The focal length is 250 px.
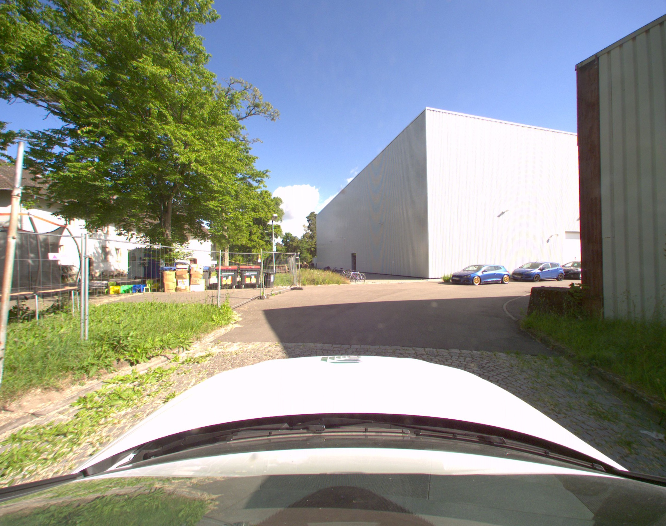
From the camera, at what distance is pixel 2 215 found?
5343 millimetres

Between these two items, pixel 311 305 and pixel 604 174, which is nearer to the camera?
pixel 604 174

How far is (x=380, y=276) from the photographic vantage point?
2662 centimetres

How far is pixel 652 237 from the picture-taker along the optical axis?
4458 millimetres

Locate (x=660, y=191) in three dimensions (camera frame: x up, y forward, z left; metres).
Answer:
(1.21, 4.36, -5.64)

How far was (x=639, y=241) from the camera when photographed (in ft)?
15.1

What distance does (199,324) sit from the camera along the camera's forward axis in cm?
544

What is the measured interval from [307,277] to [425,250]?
34.5 feet

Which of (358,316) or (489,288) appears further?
(489,288)

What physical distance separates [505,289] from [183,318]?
15409 mm

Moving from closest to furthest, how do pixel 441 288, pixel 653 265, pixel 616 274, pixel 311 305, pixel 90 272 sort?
1. pixel 90 272
2. pixel 653 265
3. pixel 616 274
4. pixel 311 305
5. pixel 441 288

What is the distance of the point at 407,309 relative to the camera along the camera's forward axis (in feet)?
25.8

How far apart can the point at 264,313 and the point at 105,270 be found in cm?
3511

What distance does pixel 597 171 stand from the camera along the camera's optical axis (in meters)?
5.16

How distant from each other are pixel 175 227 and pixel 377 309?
56.7 feet

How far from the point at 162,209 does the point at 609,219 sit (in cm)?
1884

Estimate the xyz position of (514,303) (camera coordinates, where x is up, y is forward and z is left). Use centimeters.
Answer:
(-156, 935, -665)

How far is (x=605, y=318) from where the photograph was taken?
15.2 ft

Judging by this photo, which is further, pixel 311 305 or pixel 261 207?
pixel 261 207

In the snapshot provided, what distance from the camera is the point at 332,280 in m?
18.4

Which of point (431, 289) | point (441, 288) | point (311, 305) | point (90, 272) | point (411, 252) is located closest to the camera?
point (90, 272)

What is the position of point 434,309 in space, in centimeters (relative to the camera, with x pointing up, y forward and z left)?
(-151, 799, -309)

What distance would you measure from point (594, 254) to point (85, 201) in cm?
1963
